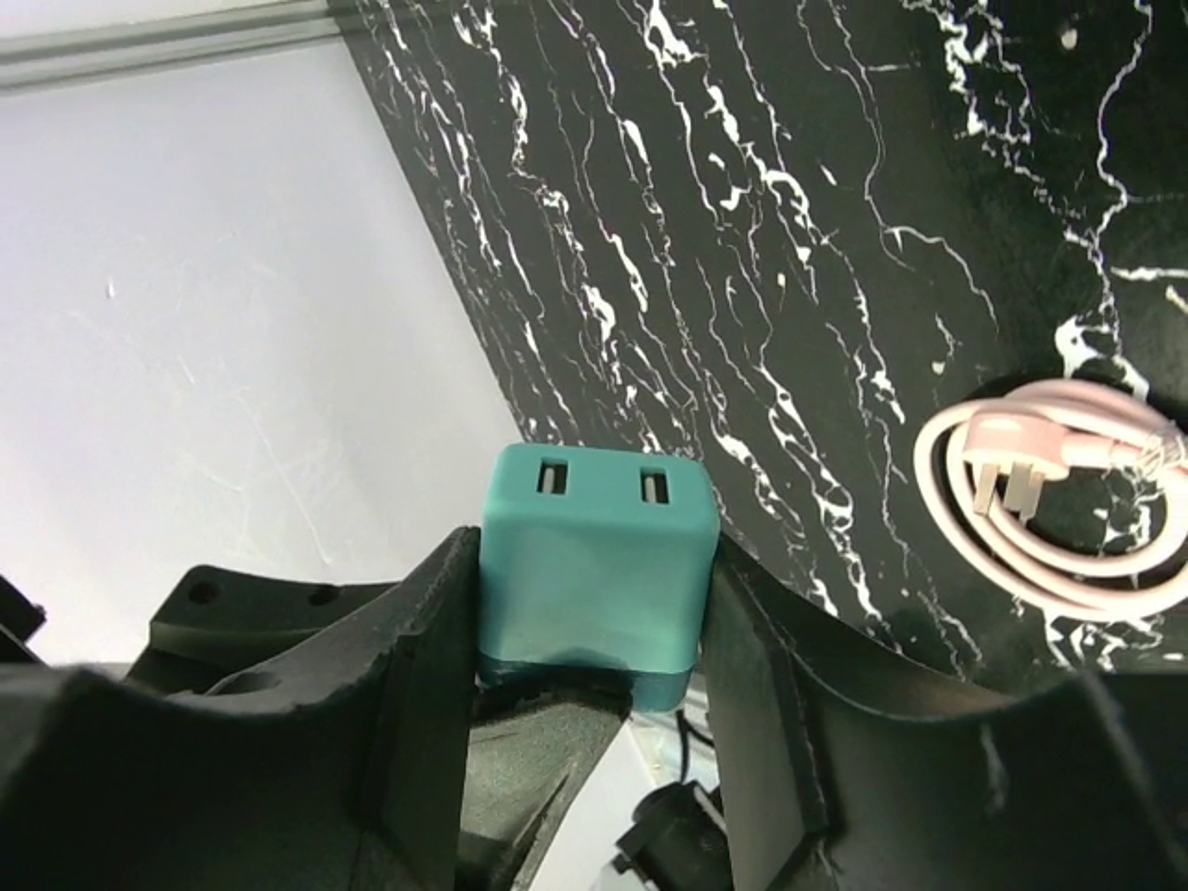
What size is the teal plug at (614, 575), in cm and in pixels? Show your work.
Physical size ≈ 3.9 cm
Opposite edges: (482, 553), (707, 591)
Apparent size = sqrt((707 - 482)^2 + (591 - 553)^2) = 228 px
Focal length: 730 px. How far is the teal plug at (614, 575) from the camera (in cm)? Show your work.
Distance from the camera = focal length * physical size / apparent size = 730 * 3.9 / 228 = 12.5 cm
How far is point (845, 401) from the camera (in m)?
0.36
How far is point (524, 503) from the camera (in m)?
0.12
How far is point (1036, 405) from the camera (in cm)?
26.2
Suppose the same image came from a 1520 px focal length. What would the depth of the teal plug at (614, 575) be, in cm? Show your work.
Distance from the camera = focal length * physical size / apparent size = 1520 * 3.9 / 228 = 26.0 cm
